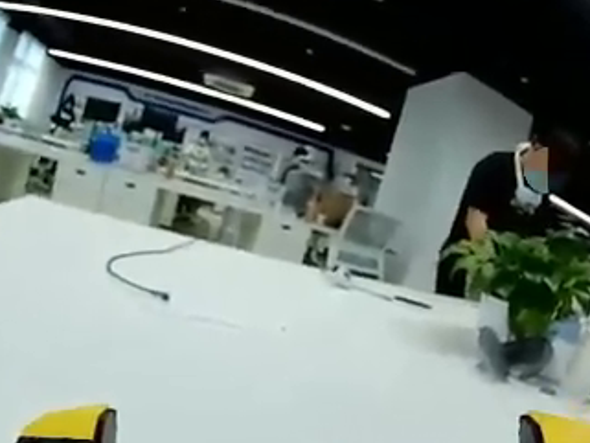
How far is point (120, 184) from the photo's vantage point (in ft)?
8.08

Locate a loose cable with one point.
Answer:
(151, 291)

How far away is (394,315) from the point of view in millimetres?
905

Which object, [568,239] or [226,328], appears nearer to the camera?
[226,328]

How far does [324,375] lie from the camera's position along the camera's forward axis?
0.49 meters

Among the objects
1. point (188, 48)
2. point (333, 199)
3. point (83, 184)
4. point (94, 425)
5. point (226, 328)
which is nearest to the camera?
point (94, 425)

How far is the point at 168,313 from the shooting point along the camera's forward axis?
1.792 ft

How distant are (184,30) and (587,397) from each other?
493.2cm

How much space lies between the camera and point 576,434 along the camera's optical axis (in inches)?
2.97

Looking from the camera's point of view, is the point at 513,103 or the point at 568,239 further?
the point at 513,103

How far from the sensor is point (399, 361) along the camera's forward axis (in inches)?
24.23

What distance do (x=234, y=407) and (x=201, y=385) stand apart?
47 mm

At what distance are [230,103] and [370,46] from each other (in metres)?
2.12

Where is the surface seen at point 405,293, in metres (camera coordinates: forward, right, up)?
(1.228, 0.360, -0.236)

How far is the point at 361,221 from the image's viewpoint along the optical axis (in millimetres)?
2957

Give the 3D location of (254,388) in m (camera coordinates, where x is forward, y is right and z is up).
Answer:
(0.411, -0.048, -0.189)

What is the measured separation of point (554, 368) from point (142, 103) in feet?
17.30

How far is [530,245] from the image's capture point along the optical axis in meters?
0.75
